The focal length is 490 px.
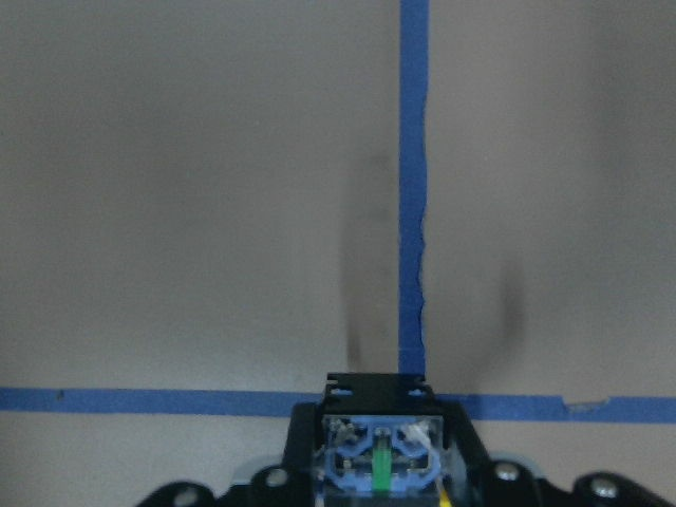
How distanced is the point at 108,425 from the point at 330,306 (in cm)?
10.1

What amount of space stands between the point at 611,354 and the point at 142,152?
185 mm

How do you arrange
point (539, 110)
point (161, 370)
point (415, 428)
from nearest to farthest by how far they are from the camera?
point (415, 428) → point (539, 110) → point (161, 370)

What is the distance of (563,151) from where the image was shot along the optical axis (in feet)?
0.552

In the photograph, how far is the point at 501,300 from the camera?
17.5cm

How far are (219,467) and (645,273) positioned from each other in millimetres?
173

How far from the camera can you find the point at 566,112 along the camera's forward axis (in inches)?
6.57

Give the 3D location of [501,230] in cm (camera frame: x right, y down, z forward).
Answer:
(5.7, -0.9, 17.3)

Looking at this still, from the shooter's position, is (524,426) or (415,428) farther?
(524,426)

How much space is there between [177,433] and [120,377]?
31 mm

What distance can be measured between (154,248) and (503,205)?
128 mm

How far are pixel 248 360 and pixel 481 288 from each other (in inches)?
3.55

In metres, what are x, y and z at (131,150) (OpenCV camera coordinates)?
(-0.077, -0.039, 0.182)

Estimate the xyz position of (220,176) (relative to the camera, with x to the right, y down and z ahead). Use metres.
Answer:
(-0.044, -0.029, 0.180)

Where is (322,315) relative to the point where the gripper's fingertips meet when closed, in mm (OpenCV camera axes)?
(-18, -36, 21)

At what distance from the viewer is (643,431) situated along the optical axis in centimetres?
17.5

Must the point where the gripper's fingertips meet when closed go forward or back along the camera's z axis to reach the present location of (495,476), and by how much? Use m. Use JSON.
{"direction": "back", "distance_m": 0.050}

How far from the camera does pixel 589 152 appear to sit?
6.59 inches

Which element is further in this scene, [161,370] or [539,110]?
[161,370]

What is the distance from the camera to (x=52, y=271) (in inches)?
7.46

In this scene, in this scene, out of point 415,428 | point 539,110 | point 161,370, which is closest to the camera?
point 415,428

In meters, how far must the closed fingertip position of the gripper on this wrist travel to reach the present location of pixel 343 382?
0.019

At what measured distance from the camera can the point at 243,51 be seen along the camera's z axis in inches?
6.87

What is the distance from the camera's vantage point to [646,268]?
170mm

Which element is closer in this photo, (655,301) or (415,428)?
(415,428)

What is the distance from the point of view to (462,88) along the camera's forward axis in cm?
16.9

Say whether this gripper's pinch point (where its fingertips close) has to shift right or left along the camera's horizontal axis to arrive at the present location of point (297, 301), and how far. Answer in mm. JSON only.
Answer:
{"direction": "left", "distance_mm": 28}
